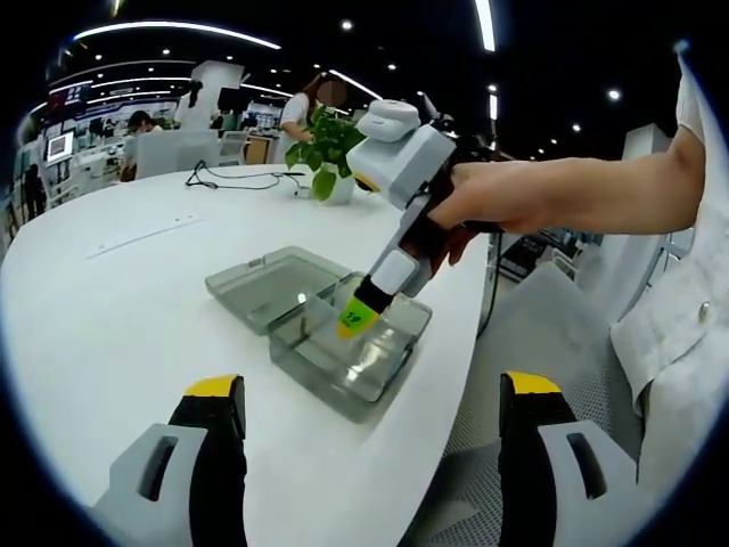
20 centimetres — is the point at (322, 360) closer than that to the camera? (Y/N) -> N
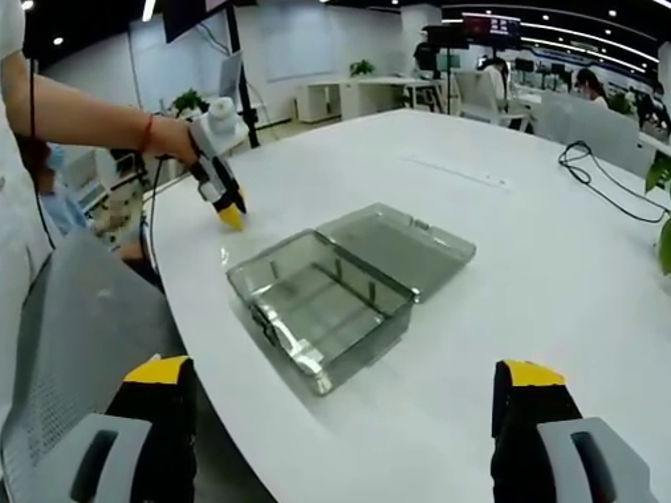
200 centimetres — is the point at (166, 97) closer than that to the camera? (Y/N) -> N
